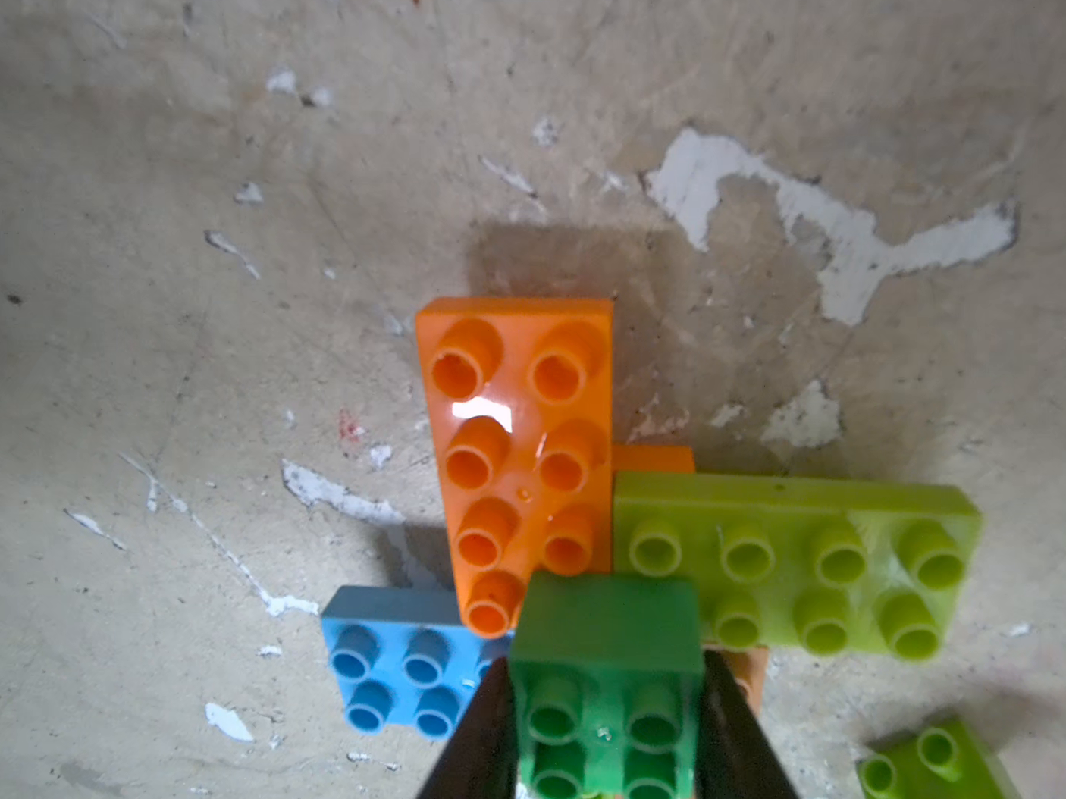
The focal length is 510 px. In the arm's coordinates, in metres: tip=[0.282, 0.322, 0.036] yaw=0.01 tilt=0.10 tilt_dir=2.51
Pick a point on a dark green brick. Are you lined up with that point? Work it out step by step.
Dark green brick: at (609, 632)
Going straight down, the gripper lands at: (601, 684)
Error right in the image ≈ 0.002 m
Error up in the image ≈ 0.015 m
Image right, in the arm's axes = (cos(yaw), sin(yaw)) = (cos(0.01), sin(0.01)) = (1.000, 0.010)
Image up, in the arm's axes = (-sin(yaw), cos(yaw)) = (-0.010, 1.000)
Move = error right × image right + error up × image up = 0.002 × (1.000, 0.010) + 0.015 × (-0.010, 1.000) = (0.002, 0.015) m
Target = tip + move = (0.282, 0.322) + (0.002, 0.015) = (0.284, 0.337) m
Distance to move = √(0.002² + 0.015²) = 0.015 m
Lined up (within 0.02 m)? 0.015 < 0.02, so yes
